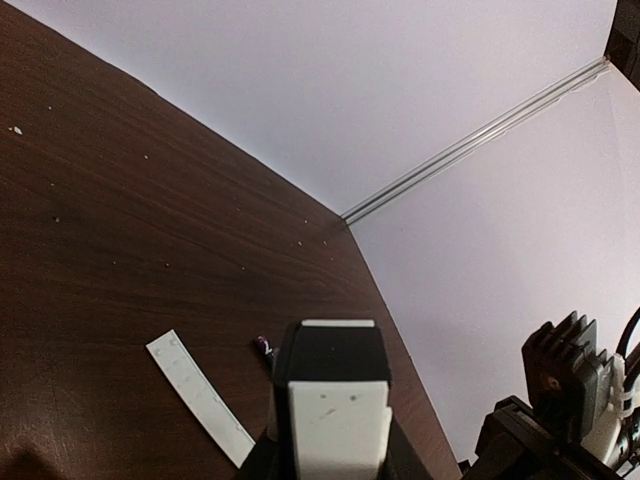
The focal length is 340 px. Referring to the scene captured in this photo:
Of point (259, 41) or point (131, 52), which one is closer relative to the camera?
point (131, 52)

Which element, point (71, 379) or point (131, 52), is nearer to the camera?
point (71, 379)

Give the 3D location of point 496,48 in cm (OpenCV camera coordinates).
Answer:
(34.7, -41.8, 55.3)

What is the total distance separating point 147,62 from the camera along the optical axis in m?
0.340

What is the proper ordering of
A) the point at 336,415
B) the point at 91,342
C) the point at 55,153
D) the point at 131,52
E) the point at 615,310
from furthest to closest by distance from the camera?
the point at 615,310 → the point at 131,52 → the point at 55,153 → the point at 91,342 → the point at 336,415

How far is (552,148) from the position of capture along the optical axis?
2.381 ft

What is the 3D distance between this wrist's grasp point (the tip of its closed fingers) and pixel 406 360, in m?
0.640

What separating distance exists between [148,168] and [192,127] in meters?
0.148

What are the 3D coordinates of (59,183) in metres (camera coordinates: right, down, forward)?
(-0.194, -0.048, 0.186)

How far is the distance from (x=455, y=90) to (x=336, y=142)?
0.287 meters

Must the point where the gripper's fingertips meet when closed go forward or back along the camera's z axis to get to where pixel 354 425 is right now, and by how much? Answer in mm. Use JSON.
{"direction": "back", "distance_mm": 33}

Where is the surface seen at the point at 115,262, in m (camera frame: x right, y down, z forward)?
(-0.152, 0.009, 0.206)

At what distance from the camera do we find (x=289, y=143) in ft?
1.937

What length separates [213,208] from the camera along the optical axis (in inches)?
14.16

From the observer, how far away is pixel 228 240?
1.158ft

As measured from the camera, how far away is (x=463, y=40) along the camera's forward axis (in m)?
0.513

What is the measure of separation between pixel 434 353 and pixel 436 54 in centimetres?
64.9

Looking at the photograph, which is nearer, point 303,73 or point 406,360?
point 303,73

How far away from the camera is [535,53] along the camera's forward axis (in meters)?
0.595

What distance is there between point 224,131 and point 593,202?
2.761ft

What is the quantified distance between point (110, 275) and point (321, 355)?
0.643ft

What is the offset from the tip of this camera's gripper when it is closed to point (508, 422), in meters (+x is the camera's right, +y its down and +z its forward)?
(0.098, 0.042, 0.057)

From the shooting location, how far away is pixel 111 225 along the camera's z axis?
0.218 metres

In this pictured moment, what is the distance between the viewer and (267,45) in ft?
1.320

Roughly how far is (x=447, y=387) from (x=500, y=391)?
5.07 inches

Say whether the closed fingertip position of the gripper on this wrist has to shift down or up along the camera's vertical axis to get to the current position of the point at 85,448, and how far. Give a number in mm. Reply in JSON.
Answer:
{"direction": "down", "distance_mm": 49}

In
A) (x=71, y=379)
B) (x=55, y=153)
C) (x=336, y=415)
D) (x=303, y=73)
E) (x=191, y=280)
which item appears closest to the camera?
(x=336, y=415)
